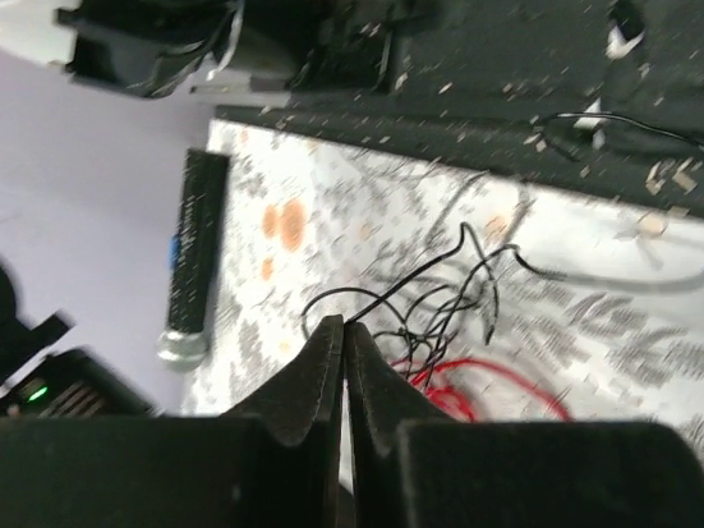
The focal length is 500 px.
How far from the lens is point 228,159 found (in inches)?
19.21

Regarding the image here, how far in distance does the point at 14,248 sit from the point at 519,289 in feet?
1.771

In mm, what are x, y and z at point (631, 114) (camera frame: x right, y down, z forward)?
(94, -50, 167)

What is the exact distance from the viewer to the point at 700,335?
0.481 ft

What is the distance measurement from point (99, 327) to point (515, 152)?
1.803 feet

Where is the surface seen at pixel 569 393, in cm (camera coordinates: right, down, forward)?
(8.0, 4.7, 18.2)

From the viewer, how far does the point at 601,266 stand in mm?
173

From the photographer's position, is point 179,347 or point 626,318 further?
point 179,347

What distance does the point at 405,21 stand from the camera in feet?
0.871

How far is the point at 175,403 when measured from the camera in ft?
2.190

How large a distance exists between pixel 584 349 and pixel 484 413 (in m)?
0.057

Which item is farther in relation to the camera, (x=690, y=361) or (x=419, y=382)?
(x=419, y=382)

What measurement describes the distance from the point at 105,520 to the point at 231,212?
466 millimetres

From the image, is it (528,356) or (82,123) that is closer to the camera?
(528,356)

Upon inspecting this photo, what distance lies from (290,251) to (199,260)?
0.157m

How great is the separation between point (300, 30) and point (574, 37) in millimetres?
183

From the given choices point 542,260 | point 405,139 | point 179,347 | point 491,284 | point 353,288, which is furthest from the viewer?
point 179,347

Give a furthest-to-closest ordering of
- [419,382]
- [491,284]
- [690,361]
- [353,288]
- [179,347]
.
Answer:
1. [179,347]
2. [353,288]
3. [419,382]
4. [491,284]
5. [690,361]

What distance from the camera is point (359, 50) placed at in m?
0.292

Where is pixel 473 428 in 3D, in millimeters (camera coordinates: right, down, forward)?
(8, 11, 33)

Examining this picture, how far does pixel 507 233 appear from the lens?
20.7cm

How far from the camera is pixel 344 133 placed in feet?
1.046

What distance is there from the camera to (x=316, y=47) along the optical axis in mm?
322
